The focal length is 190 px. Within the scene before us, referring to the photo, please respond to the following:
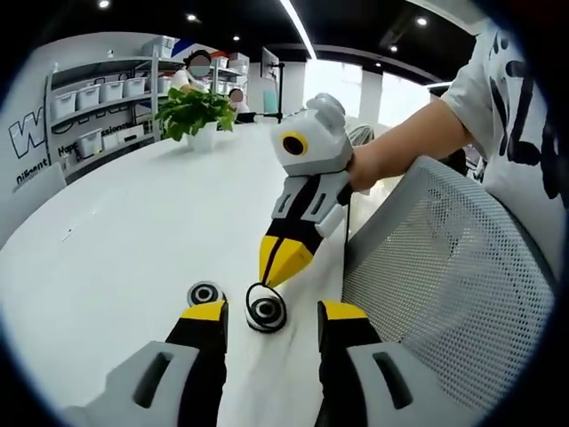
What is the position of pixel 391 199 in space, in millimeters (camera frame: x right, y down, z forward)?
(159, -24, 236)

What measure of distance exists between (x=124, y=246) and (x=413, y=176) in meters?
0.465

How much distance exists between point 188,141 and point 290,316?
83.1cm

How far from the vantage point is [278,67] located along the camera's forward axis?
62.87 inches

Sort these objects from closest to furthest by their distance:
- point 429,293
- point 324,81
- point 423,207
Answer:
point 429,293 → point 423,207 → point 324,81

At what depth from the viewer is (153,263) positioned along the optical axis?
225mm

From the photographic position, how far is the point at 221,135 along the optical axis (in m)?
1.088

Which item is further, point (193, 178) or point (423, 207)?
point (193, 178)

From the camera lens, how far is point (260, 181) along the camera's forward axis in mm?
479

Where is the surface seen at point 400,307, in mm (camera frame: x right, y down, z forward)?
(133, 100, 160)

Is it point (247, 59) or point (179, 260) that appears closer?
point (179, 260)

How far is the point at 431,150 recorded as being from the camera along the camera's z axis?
19.4cm

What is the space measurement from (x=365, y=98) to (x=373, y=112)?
46.2cm

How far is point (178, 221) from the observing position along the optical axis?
314 millimetres

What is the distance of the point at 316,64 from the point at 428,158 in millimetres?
5748

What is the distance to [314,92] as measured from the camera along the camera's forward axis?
4.394 meters

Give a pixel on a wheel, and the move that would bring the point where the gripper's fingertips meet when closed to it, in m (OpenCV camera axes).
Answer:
(266, 315), offset (-0.018, 0.039, 0.053)

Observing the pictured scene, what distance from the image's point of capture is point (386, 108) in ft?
13.142
